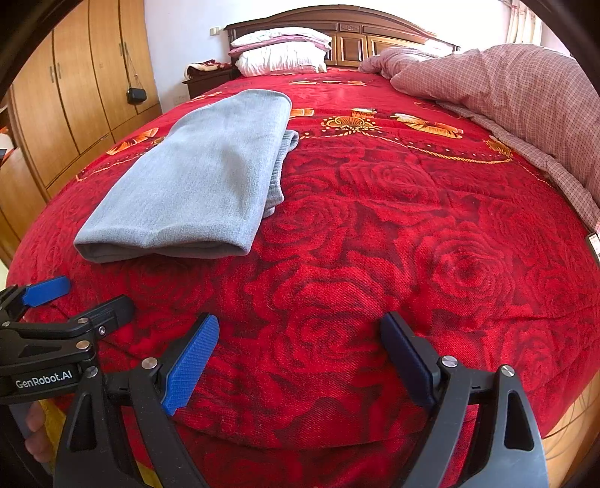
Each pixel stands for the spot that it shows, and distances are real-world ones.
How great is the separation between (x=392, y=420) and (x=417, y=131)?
0.348 m

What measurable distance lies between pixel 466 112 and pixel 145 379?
2.404 feet

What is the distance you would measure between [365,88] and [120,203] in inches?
30.20

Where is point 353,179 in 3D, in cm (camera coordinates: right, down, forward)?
(4.3, -5.9, 17.8)

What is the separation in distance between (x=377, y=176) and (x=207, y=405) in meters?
0.198

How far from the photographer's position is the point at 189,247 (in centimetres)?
11.5

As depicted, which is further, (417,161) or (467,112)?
(467,112)

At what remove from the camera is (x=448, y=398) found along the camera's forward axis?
0.157 feet

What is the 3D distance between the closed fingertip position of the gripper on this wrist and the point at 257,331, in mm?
32

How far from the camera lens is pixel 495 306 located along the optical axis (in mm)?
100

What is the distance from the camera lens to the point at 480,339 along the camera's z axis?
0.090m

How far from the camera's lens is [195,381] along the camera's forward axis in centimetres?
7.7

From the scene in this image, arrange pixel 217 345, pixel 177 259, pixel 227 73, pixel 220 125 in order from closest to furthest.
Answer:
1. pixel 217 345
2. pixel 177 259
3. pixel 220 125
4. pixel 227 73

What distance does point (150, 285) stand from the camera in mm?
123

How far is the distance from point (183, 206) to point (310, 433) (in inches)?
5.37

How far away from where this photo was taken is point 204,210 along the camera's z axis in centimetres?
11.7

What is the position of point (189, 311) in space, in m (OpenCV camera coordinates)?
(-0.061, 0.032, 0.113)

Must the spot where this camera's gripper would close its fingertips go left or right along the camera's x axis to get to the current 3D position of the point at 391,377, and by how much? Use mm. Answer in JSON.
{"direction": "right", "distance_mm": 40}

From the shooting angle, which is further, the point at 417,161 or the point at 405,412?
the point at 417,161

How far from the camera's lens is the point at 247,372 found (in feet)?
0.307

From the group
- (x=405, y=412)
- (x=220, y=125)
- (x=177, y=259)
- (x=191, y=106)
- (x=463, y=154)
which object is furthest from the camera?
(x=191, y=106)

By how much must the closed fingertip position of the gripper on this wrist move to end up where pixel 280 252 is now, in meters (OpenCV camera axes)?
(-0.013, -0.036, 0.005)

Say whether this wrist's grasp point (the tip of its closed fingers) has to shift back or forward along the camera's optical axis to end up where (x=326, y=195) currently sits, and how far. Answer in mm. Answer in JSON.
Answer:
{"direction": "forward", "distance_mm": 37}

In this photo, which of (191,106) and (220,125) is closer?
(220,125)

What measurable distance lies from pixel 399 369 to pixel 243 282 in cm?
8.9

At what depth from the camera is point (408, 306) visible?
0.109 metres

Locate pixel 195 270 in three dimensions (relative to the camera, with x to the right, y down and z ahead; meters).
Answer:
(-0.063, 0.011, 0.129)
